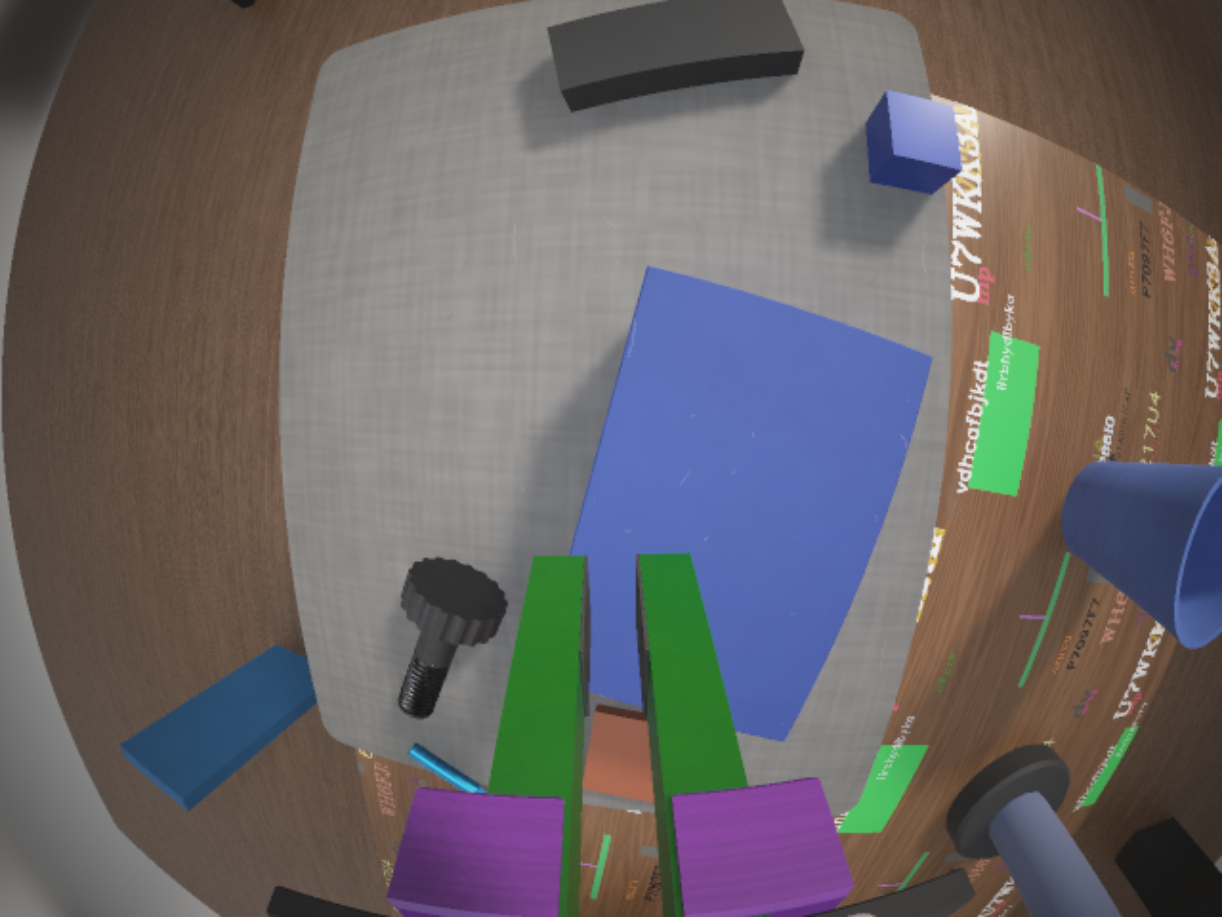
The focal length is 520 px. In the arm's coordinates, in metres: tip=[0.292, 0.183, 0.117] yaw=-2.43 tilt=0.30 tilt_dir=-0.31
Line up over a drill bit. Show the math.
Drill bit: at (443, 770)
Where the gripper would land: (630, 543)
Gap right in the image ≈ -0.120 m
Gap up in the image ≈ -0.167 m
Image right, in the arm's axes = (cos(yaw), sin(yaw)) = (cos(-2.43), sin(-2.43)) = (-0.757, -0.653)
Image up, in the arm's axes = (-sin(yaw), cos(yaw)) = (0.653, -0.757)
Move = gap right * image right + gap up * image up = -0.120 * (-0.757, -0.653) + (-0.167) * (0.653, -0.757) = (-0.018, 0.205) m
New position = tip + move = (0.292, 0.183) + (-0.018, 0.205) = (0.274, 0.388) m
Distance to move = sqrt((-0.018)^2 + 0.205^2) = 0.206 m
Lined up to begin with (within 0.02 m)? 0.206 >= 0.02, so no
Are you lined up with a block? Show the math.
Block: at (671, 48)
Where the gripper would land: (630, 543)
Gap right in the image ≈ 0.019 m
Gap up in the image ≈ 0.206 m
Image right, in the arm's axes = (cos(yaw), sin(yaw)) = (cos(-2.43), sin(-2.43)) = (-0.757, -0.653)
Image up, in the arm's axes = (-sin(yaw), cos(yaw)) = (0.653, -0.757)
Move = gap right * image right + gap up * image up = 0.019 * (-0.757, -0.653) + 0.206 * (0.653, -0.757) = (0.120, -0.168) m
New position = tip + move = (0.292, 0.183) + (0.120, -0.168) = (0.412, 0.015) m
Distance to move = sqrt(0.120^2 + (-0.168)^2) = 0.206 m
Lined up (within 0.02 m)? 0.206 >= 0.02, so no
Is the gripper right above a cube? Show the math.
Cube: at (913, 144)
Where the gripper would land: (630, 543)
Gap right in the image ≈ 0.116 m
Gap up in the image ≈ 0.153 m
Image right, in the arm's axes = (cos(yaw), sin(yaw)) = (cos(-2.43), sin(-2.43)) = (-0.757, -0.653)
Image up, in the arm's axes = (-sin(yaw), cos(yaw)) = (0.653, -0.757)
Move = gap right * image right + gap up * image up = 0.116 * (-0.757, -0.653) + 0.153 * (0.653, -0.757) = (0.012, -0.192) m
New position = tip + move = (0.292, 0.183) + (0.012, -0.192) = (0.304, -0.009) m
Distance to move = sqrt(0.012^2 + (-0.192)^2) = 0.192 m
Lined up (within 0.02 m)? 0.192 >= 0.02, so no
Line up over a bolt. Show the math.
Bolt: at (447, 614)
Where the gripper would land: (630, 543)
Gap right in the image ≈ -0.077 m
Gap up in the image ≈ -0.037 m
Image right, in the arm's axes = (cos(yaw), sin(yaw)) = (cos(-2.43), sin(-2.43)) = (-0.757, -0.653)
Image up, in the arm's axes = (-sin(yaw), cos(yaw)) = (0.653, -0.757)
Move = gap right * image right + gap up * image up = -0.077 * (-0.757, -0.653) + (-0.037) * (0.653, -0.757) = (0.034, 0.078) m
New position = tip + move = (0.292, 0.183) + (0.034, 0.078) = (0.326, 0.261) m
Distance to move = sqrt(0.034^2 + 0.078^2) = 0.085 m
Lined up to begin with (within 0.02 m)? 0.085 >= 0.02, so no
